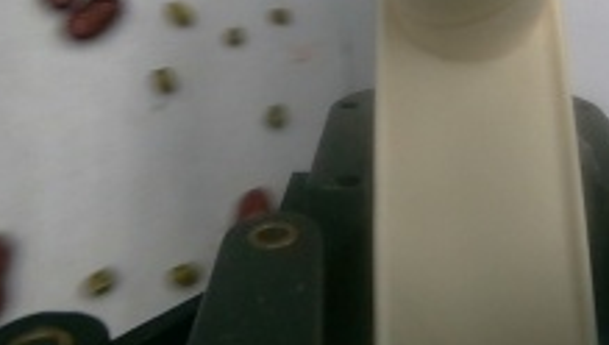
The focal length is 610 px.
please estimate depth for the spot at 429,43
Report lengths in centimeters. 8.8 centimeters
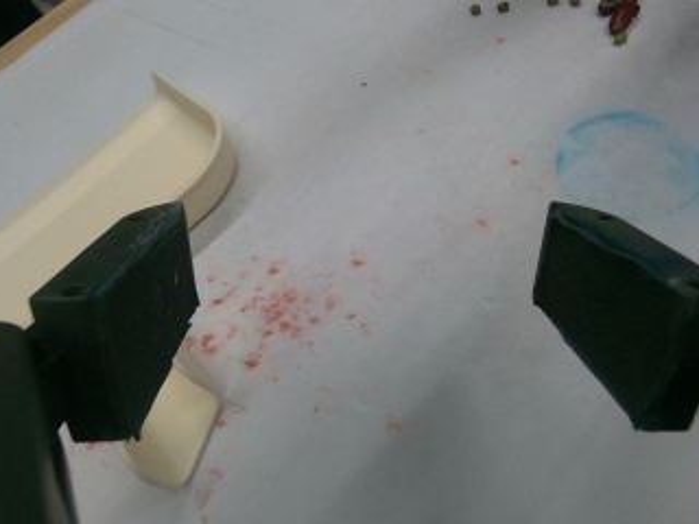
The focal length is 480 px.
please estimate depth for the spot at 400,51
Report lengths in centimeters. 22.7 centimeters
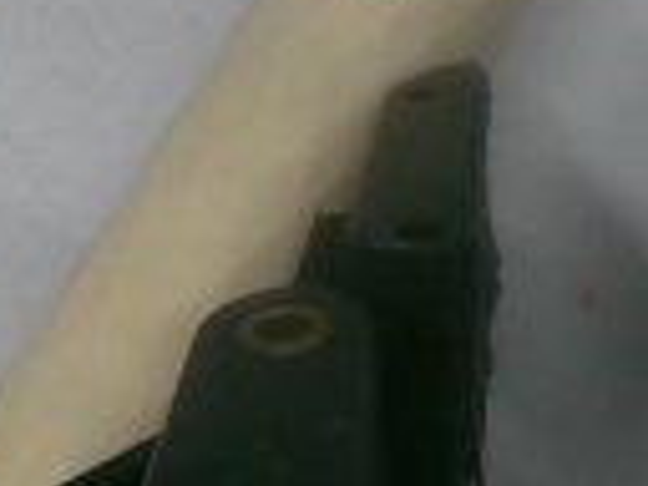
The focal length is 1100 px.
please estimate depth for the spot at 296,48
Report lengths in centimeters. 10.4 centimeters
